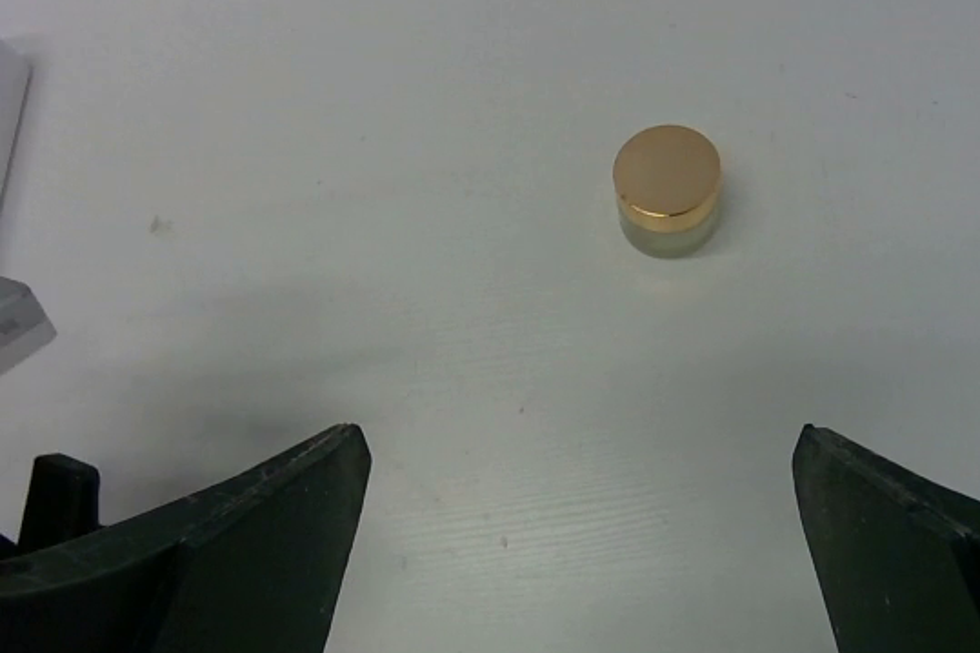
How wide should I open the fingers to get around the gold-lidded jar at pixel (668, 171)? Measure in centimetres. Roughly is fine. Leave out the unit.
5
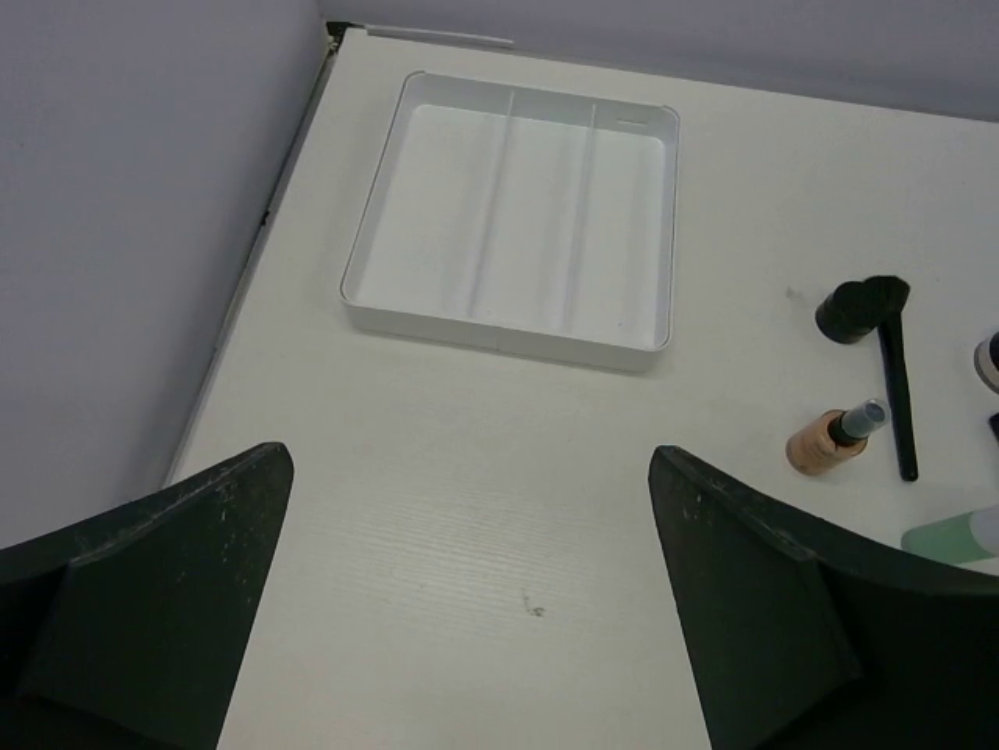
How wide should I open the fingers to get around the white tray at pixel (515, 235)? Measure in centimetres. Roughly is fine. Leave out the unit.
28
